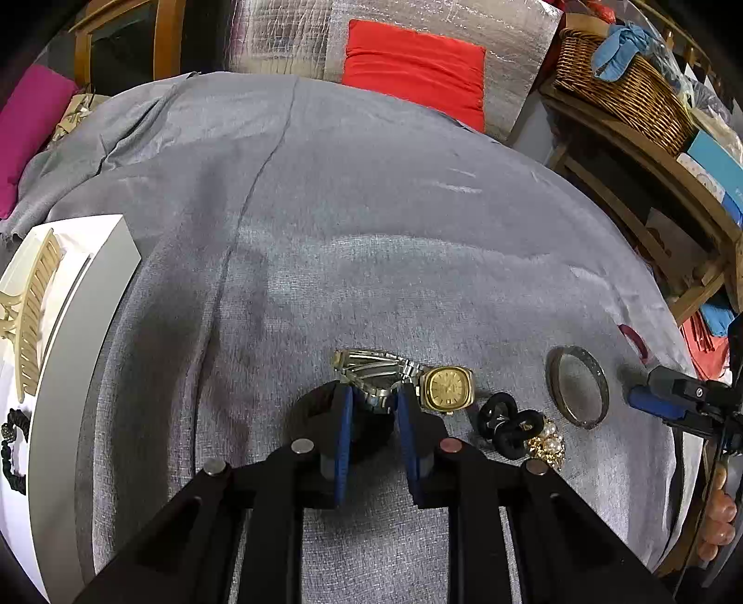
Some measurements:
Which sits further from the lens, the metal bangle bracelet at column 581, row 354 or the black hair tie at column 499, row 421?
the metal bangle bracelet
